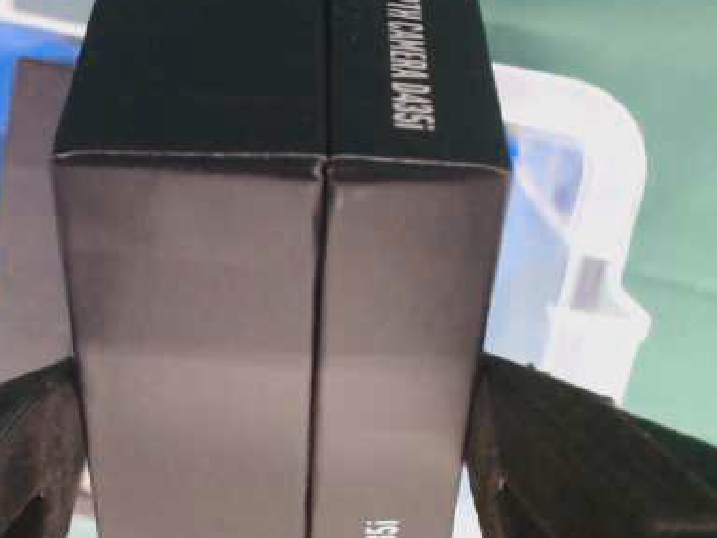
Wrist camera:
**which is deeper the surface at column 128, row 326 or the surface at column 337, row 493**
the surface at column 337, row 493

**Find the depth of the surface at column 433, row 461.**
0.151m

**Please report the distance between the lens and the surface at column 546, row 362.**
0.340m

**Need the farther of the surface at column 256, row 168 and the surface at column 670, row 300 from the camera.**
the surface at column 670, row 300

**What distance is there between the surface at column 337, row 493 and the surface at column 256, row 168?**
0.051m

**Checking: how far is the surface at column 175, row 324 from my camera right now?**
0.134m

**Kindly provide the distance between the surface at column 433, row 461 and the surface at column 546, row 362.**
0.193m

